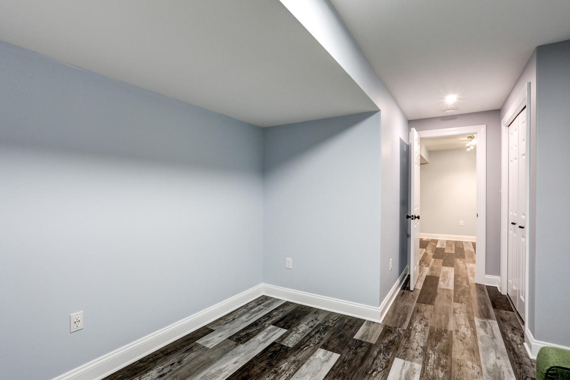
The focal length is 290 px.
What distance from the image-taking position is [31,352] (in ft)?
5.23

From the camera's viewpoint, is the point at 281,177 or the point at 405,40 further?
the point at 281,177

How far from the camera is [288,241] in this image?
10.8 feet

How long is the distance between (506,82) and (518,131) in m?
0.51

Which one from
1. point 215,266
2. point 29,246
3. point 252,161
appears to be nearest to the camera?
point 29,246

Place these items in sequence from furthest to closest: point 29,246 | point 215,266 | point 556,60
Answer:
point 215,266 > point 556,60 > point 29,246

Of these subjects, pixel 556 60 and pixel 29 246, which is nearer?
pixel 29 246

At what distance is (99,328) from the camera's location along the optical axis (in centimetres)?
189

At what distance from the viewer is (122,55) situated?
162 centimetres

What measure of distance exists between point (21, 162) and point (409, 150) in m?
4.06

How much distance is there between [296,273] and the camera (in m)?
3.23

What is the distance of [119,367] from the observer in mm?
1984

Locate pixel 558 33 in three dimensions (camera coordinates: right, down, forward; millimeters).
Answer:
(1865, -1065, 1972)

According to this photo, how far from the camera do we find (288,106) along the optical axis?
263 cm

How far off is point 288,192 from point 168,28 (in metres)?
2.17

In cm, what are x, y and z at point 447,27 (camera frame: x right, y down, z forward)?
(107, -107, 191)

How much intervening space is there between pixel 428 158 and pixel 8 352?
832 cm

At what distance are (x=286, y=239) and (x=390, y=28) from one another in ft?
7.42

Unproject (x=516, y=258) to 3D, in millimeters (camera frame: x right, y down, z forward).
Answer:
(2407, 713, 3008)

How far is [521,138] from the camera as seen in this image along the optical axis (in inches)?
110

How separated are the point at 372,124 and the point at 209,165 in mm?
1611

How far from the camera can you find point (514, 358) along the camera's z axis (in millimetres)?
2135

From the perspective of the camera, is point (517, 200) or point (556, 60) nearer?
point (556, 60)
